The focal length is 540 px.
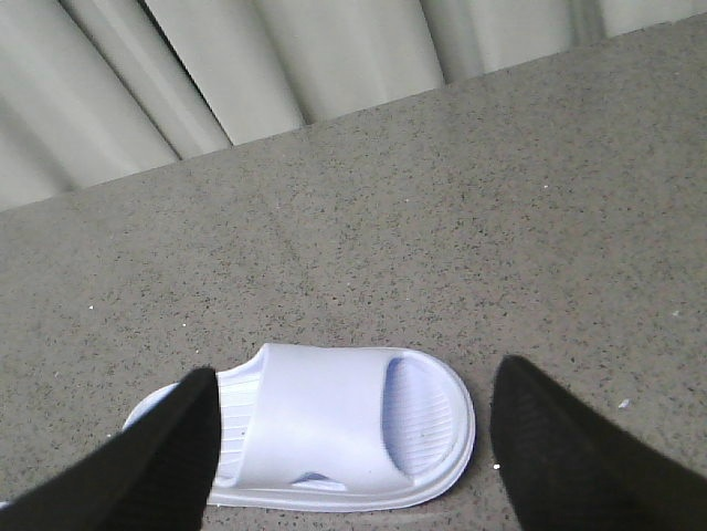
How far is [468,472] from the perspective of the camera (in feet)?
1.012

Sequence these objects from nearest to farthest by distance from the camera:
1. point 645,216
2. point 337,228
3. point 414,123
point 645,216, point 337,228, point 414,123

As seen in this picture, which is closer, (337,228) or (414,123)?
(337,228)

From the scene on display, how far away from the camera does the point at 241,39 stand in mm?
569

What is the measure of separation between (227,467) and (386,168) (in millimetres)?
316

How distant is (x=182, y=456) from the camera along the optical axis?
9.0 centimetres

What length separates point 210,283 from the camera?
50.0 centimetres

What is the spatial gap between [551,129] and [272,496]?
37.7 centimetres

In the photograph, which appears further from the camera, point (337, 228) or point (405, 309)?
point (337, 228)

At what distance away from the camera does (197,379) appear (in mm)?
104

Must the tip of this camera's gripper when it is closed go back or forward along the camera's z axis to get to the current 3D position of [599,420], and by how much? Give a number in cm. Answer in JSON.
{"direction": "back", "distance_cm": 3.1}

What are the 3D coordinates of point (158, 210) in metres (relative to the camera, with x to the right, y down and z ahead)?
(-0.228, -0.049, 0.621)

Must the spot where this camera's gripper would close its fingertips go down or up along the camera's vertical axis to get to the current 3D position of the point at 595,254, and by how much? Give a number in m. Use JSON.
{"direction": "up", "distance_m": 0.031}

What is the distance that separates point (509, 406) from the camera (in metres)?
0.104

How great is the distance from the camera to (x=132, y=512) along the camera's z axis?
0.071 meters

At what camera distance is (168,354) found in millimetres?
454

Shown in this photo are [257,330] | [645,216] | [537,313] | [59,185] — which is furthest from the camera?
[59,185]

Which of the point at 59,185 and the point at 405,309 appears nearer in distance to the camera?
the point at 405,309

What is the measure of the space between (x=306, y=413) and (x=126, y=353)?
0.237 metres

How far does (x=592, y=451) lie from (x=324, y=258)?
0.401m

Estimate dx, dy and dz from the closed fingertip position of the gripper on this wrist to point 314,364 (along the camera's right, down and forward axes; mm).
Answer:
(-28, 37, 218)

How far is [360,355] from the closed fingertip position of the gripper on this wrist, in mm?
224

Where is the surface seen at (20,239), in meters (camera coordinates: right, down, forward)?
(-0.423, -0.018, 0.685)

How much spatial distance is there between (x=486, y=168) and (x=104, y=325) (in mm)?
380

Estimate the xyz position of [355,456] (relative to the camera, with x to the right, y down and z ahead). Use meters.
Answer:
(-0.001, 0.109, 0.293)

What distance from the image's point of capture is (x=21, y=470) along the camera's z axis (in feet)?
1.383

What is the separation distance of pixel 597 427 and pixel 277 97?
0.584m
